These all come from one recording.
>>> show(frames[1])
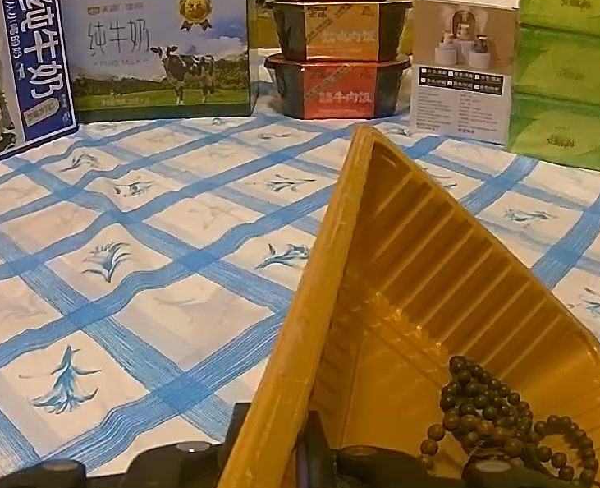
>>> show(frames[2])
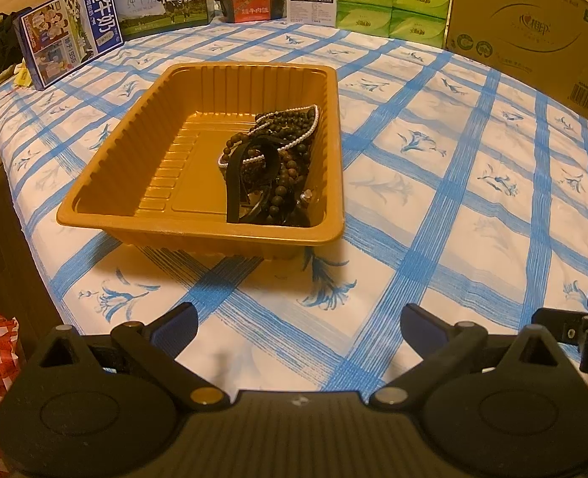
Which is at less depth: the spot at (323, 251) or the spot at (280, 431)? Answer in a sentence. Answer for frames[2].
Of the two, the spot at (323, 251) and the spot at (280, 431), the one nearest the camera is the spot at (280, 431).
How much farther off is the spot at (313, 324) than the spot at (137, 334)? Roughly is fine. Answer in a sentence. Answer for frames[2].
Depth-wise, the spot at (313, 324) exceeds the spot at (137, 334) by 128 mm.
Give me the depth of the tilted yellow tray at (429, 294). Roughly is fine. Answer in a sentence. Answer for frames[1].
The camera depth at the tilted yellow tray at (429, 294) is 344 mm.
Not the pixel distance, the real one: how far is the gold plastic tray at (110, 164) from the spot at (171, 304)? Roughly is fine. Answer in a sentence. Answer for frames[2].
distance from the gold plastic tray at (110, 164) to the spot at (171, 304) is roughly 135 mm
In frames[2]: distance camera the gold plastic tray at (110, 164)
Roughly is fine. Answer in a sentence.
Measured from the camera, the gold plastic tray at (110, 164) is 237 mm away.
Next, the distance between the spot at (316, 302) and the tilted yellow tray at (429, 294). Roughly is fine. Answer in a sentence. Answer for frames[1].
The distance of the spot at (316, 302) from the tilted yellow tray at (429, 294) is about 187 mm.
